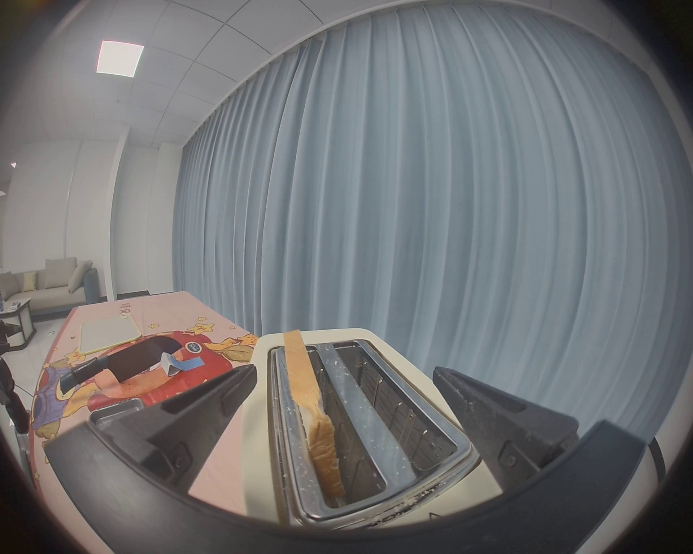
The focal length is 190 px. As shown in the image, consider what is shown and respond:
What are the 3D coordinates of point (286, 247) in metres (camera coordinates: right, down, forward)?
(-0.353, -0.172, 1.065)

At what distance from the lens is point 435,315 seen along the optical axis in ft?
2.244

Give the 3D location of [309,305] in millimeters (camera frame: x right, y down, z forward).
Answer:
(-216, 166, 1077)

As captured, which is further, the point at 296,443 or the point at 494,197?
the point at 494,197

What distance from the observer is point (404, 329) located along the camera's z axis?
2.556ft

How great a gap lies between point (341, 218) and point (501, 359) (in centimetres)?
94.6

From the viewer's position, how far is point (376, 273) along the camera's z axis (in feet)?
2.691

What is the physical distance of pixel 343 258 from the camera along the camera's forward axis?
903 millimetres

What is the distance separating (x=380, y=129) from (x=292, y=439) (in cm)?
104.2

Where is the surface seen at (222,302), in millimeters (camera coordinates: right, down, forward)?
(-1195, 252, 1612)

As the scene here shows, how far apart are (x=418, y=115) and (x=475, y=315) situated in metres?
0.886

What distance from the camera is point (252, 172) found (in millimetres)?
1170

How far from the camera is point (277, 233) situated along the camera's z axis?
1.091 m

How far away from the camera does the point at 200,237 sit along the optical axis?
1802mm

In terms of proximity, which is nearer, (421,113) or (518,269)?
(518,269)

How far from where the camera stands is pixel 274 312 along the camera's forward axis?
3.795ft

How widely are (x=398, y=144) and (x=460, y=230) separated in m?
0.446

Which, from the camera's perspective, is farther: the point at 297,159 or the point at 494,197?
the point at 297,159

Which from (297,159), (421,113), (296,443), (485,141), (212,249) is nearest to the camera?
(296,443)

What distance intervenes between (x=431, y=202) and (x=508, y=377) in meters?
0.795

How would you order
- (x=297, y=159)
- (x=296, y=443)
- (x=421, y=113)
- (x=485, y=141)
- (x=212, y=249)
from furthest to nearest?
1. (x=212, y=249)
2. (x=297, y=159)
3. (x=421, y=113)
4. (x=485, y=141)
5. (x=296, y=443)

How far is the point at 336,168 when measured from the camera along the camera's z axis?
866mm

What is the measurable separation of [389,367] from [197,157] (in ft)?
10.779
